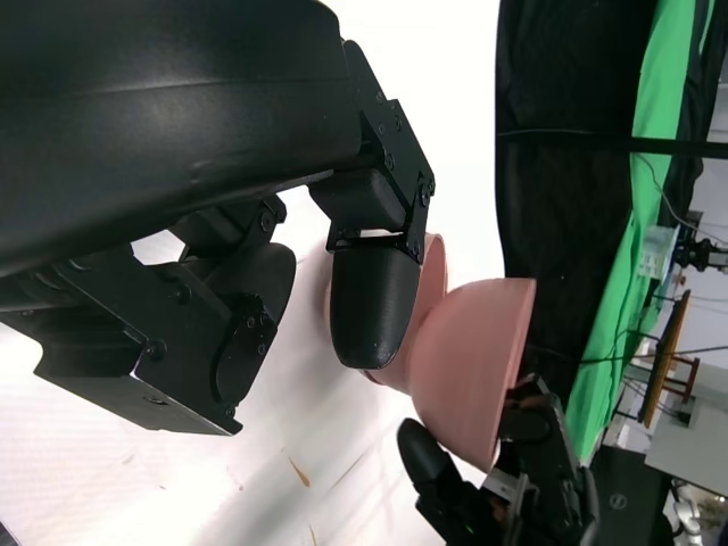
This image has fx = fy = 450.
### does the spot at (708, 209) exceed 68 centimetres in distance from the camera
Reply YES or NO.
YES

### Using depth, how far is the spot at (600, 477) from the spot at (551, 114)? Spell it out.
one hundred twenty-one centimetres

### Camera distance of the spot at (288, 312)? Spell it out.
thirty-two centimetres

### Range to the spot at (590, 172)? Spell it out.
seventy-eight centimetres

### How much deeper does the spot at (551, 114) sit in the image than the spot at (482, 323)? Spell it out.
fifty-three centimetres

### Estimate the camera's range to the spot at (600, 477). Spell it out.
one hundred forty-two centimetres

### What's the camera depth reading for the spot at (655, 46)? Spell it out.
sixty-four centimetres

